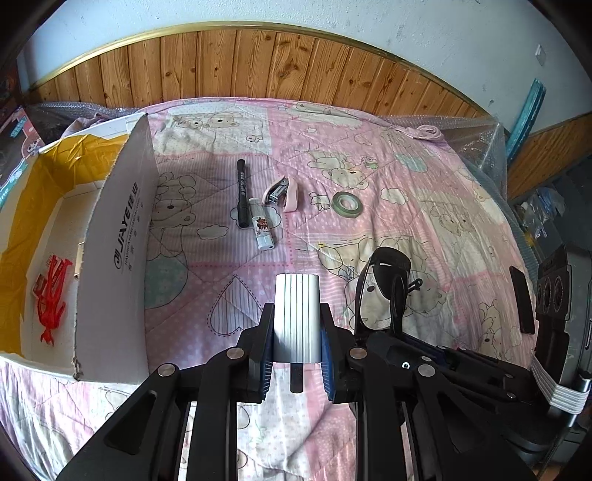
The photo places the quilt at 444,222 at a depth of 15.1 inches.
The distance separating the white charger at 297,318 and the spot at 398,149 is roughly 22.5 inches.
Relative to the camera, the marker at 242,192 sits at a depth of 11.9 inches.
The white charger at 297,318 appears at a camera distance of 3.8 inches.
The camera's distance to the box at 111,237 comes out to 5.7 inches.
